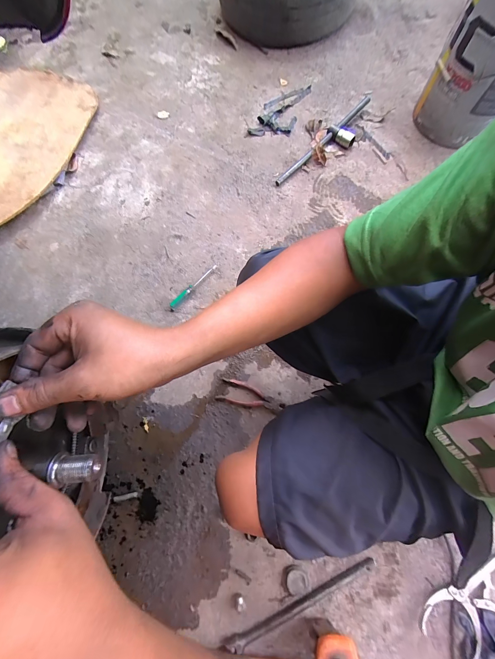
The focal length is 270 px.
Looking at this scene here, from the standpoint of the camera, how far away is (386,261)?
9.99 inches

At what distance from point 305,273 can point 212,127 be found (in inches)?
39.16

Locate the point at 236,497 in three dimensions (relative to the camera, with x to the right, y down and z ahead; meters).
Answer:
(-0.015, 0.227, 0.369)

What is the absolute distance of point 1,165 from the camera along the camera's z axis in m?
0.908

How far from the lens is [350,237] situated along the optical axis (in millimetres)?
273

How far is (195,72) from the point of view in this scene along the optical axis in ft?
3.323

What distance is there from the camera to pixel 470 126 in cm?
80.4

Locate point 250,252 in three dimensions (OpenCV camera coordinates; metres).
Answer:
(0.008, -0.237, 0.807)

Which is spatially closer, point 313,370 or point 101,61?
point 313,370

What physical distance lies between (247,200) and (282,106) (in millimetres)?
429

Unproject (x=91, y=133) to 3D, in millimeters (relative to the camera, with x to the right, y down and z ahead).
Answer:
(-571, -719, 953)

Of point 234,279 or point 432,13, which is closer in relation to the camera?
point 234,279

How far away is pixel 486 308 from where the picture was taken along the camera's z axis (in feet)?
0.791

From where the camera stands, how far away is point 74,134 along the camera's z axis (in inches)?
36.45

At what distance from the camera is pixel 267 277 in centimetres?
27.3

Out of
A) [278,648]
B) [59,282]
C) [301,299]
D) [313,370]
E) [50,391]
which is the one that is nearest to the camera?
[50,391]

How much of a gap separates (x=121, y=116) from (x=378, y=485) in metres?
1.341

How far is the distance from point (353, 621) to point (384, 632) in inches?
2.65

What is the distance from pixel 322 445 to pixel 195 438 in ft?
1.311

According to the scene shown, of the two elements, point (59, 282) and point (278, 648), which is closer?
point (278, 648)

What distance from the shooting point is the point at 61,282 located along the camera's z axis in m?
0.807

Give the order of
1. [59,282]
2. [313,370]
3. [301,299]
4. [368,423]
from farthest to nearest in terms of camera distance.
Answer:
[59,282]
[313,370]
[368,423]
[301,299]

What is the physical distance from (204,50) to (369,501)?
1.549 meters
